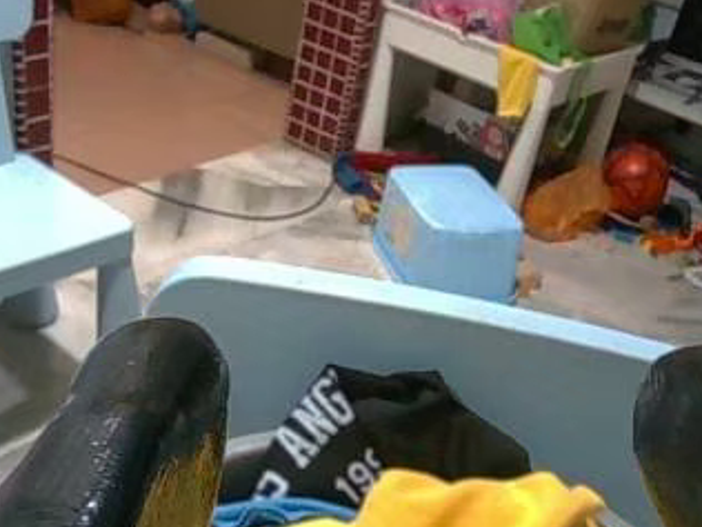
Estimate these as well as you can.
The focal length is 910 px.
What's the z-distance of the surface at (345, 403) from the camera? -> Maybe 44cm.
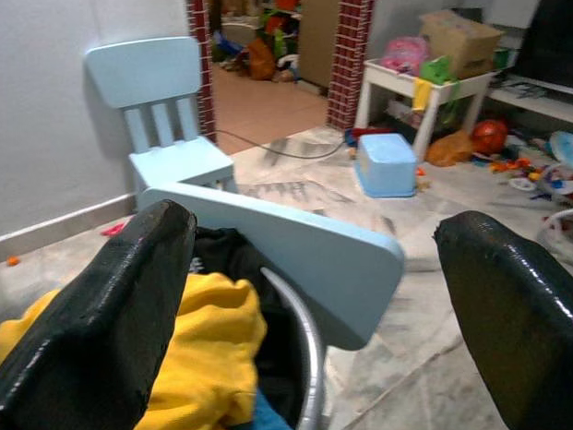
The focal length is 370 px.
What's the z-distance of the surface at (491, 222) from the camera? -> Maybe 9cm.
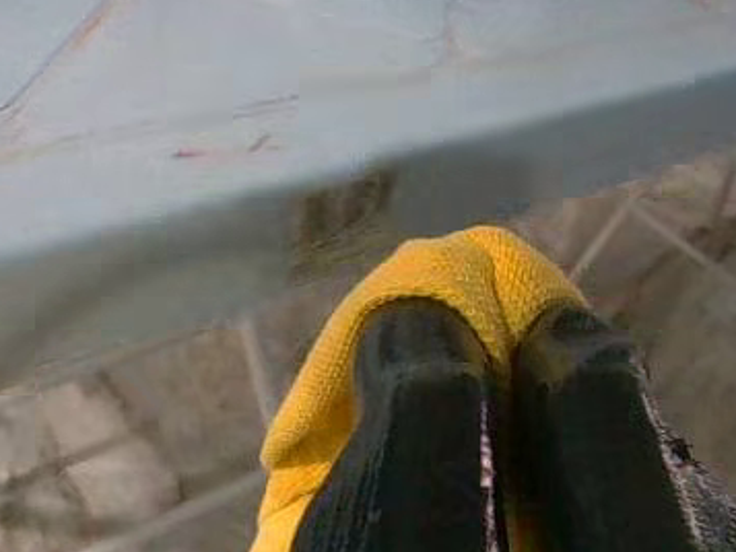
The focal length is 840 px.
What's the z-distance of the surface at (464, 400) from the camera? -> Maybe 7cm.
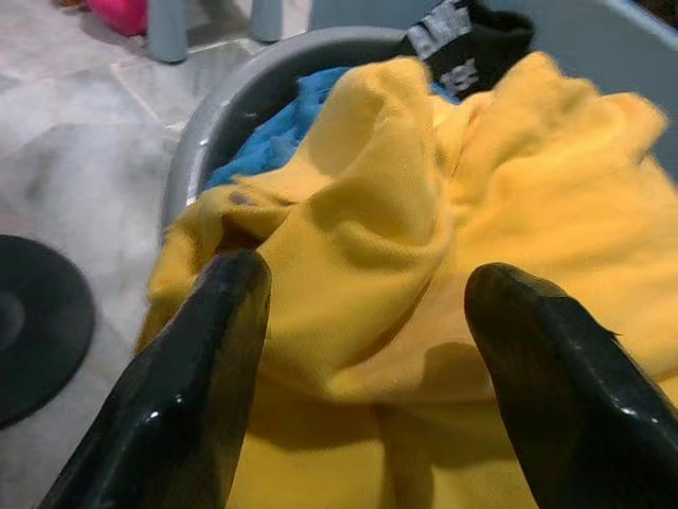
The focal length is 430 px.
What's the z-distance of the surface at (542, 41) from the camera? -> Maybe 32cm.
